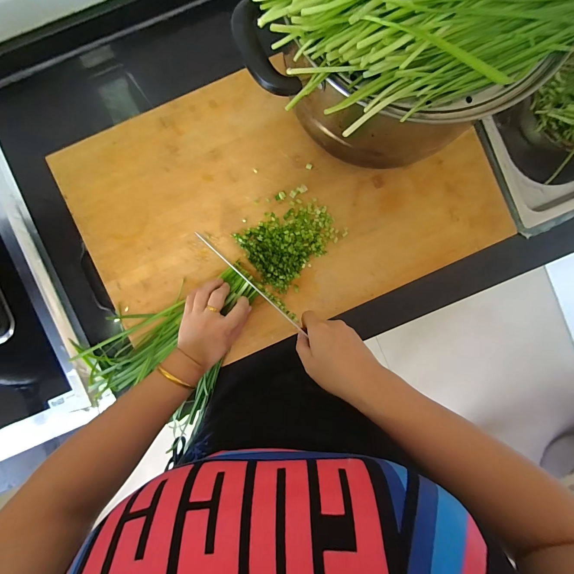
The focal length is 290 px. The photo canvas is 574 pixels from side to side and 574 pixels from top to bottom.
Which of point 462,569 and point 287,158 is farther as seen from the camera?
point 287,158

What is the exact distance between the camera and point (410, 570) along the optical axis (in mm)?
144

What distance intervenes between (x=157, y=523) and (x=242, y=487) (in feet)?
0.164

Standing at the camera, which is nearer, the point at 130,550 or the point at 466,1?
the point at 130,550

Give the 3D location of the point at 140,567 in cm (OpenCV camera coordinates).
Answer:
(-7.6, 14.6, 15.1)

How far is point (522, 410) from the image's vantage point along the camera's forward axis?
1314mm

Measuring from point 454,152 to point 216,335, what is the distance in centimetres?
43.0

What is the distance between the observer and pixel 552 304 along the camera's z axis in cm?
119.6

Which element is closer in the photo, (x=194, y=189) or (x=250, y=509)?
(x=250, y=509)

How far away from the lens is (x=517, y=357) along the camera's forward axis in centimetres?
131.2

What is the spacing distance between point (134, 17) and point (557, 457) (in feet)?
6.472

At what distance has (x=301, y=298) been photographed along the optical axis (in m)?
0.432

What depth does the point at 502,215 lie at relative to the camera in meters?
0.426

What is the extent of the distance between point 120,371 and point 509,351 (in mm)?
1562

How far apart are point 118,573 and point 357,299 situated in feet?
1.217

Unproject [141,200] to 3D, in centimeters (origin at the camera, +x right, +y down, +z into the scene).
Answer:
(-20.9, -12.5, 41.7)

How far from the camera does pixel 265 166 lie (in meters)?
0.427

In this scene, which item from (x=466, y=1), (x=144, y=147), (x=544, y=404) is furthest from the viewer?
(x=544, y=404)

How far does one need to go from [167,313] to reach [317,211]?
10.40 inches

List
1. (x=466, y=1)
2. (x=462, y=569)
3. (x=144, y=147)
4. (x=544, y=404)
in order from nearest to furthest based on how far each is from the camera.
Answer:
(x=462, y=569), (x=466, y=1), (x=144, y=147), (x=544, y=404)

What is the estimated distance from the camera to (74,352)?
0.440m

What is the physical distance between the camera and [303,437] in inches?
18.99

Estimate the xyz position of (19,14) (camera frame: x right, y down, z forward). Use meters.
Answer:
(-0.371, -0.378, 0.402)
